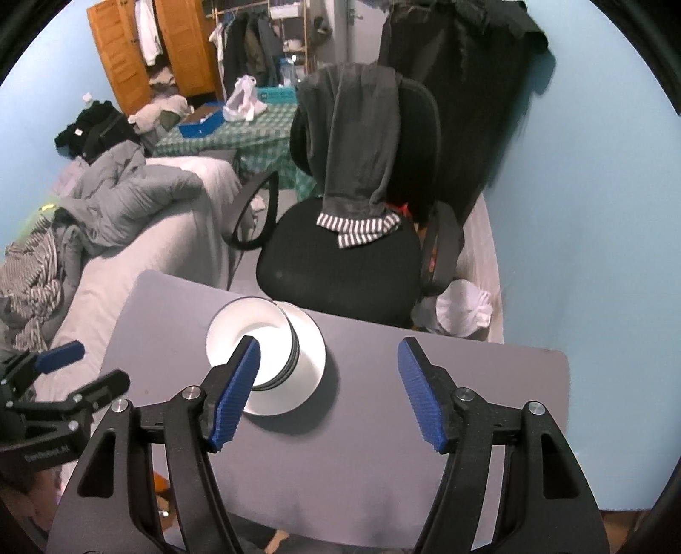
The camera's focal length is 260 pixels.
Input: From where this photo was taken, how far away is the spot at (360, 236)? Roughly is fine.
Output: 30 inches
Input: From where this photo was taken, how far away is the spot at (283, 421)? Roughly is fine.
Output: 14 inches
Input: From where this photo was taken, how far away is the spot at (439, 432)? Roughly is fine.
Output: 3 inches
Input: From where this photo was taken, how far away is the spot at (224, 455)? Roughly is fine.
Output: 13 inches
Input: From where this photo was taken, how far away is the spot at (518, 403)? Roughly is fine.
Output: 13 inches
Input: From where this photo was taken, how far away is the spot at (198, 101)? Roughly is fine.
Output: 68 inches
